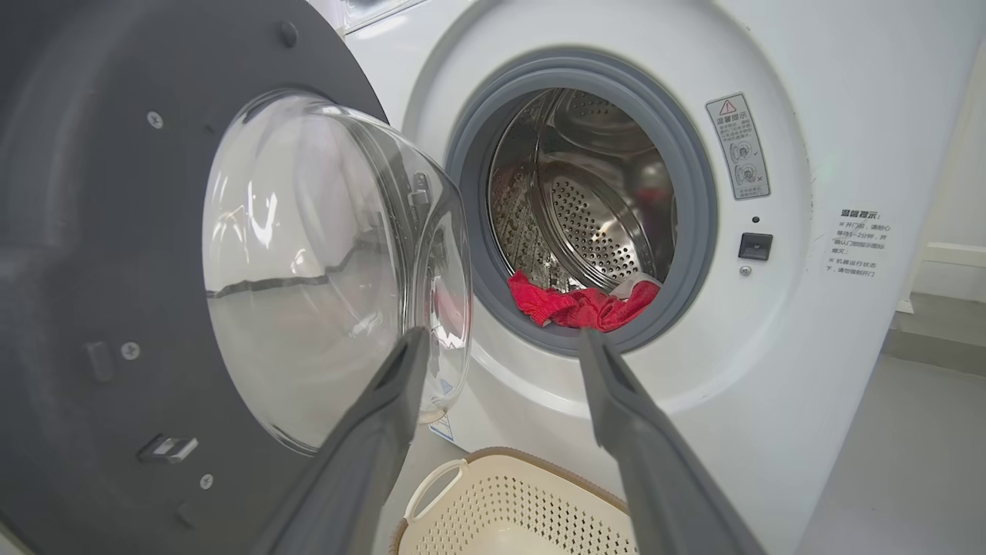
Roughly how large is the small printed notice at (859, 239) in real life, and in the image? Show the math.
Physical size ≈ 4.9 cm
Opposite edges: (849, 278), (867, 210)
Apparent size = √((867 - 849)² + (278 - 210)²) = 70 px
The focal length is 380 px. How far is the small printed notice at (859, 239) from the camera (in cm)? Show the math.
Distance from the camera = focal length × physical size / apparent size = 380 × 4.9 / 70 = 26.6 cm
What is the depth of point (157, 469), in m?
0.160
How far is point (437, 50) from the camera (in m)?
0.424
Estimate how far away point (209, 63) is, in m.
0.196
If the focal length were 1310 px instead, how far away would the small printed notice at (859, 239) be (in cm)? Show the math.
Distance from the camera = focal length × physical size / apparent size = 1310 × 4.9 / 70 = 91.7 cm
